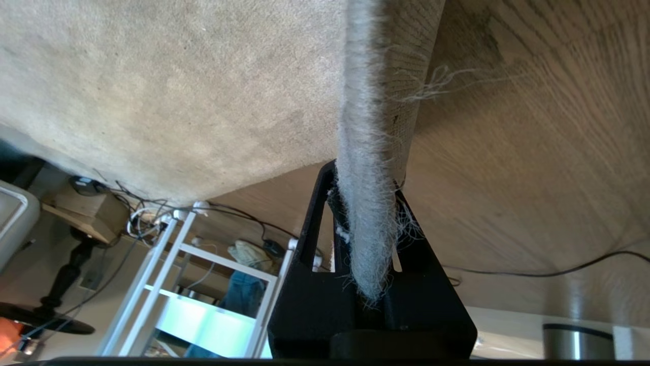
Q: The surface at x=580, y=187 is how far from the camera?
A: 0.50 meters.
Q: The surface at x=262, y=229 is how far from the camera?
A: 1.22 meters.
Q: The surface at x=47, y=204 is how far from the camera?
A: 1.30 meters.
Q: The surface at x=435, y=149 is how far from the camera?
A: 0.52 meters.
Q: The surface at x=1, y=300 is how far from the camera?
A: 1.57 meters.
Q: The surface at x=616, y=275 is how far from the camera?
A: 0.71 meters.
